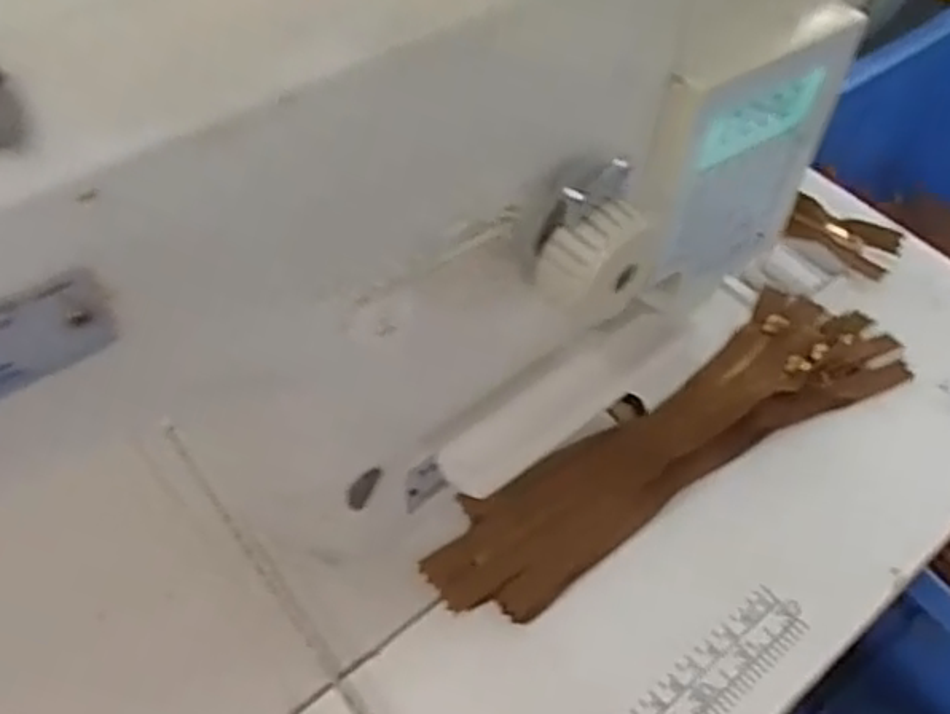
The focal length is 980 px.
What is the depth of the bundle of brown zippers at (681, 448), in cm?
41.1
